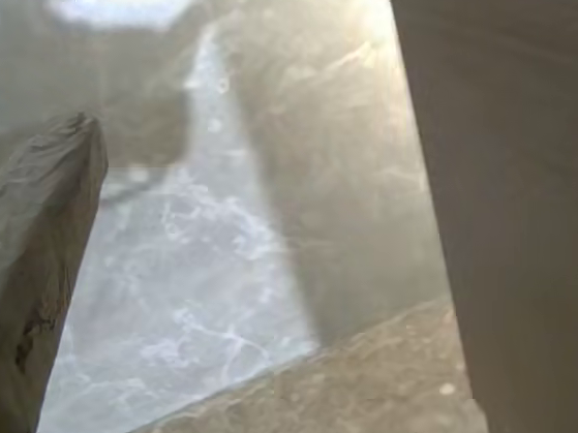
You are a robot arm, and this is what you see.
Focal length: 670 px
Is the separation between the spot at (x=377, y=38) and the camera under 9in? No.
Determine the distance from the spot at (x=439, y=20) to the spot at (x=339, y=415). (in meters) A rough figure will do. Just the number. 0.37
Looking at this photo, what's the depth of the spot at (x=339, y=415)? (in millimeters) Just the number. 567
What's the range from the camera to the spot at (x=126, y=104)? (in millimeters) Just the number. 501
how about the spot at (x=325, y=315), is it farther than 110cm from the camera No.
